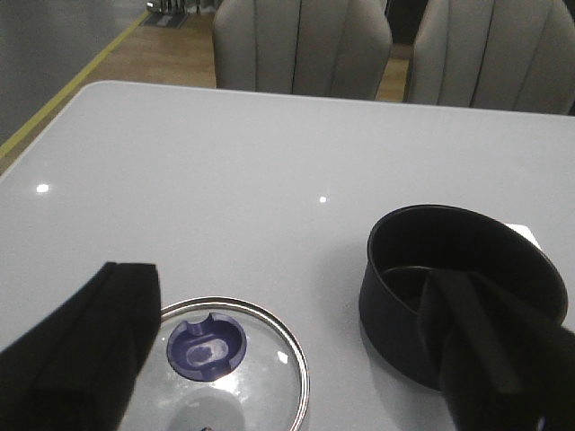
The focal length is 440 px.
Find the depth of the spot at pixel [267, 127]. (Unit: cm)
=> 75.0 cm
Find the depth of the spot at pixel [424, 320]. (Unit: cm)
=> 10.3 cm
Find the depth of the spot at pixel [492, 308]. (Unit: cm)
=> 8.8 cm
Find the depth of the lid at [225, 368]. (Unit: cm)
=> 33.2 cm
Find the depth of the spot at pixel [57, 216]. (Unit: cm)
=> 53.0 cm
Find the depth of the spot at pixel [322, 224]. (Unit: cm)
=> 55.7 cm
